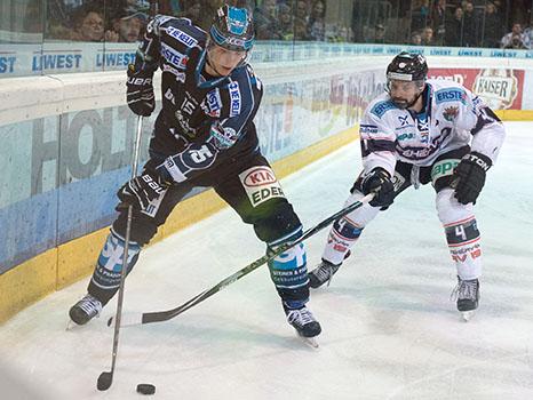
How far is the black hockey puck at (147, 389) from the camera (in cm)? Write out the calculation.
Opposite edges: (136, 389), (155, 389)
True size ≈ 5.2 cm
Size in the image = 155 - 136 = 19 px
Focal length ≈ 960 px
Depth = focal length · true size / size in the image = 960 · 5.2 / 19 = 262.7 cm
